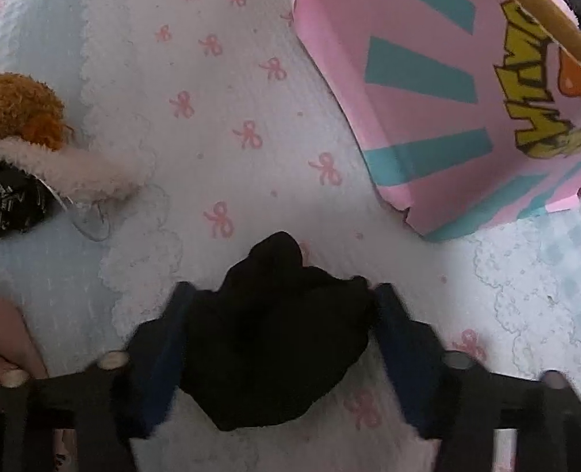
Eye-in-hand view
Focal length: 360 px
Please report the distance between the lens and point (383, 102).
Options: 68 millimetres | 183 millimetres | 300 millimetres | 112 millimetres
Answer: 112 millimetres
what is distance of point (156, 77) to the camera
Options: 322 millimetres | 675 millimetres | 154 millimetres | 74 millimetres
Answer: 154 millimetres
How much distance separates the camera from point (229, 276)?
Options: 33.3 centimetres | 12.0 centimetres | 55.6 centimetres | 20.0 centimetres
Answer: 12.0 centimetres
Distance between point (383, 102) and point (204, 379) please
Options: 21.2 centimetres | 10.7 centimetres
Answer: 10.7 centimetres
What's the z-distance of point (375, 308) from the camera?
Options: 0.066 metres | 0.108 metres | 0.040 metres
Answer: 0.108 metres
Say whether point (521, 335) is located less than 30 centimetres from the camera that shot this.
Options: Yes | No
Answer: Yes
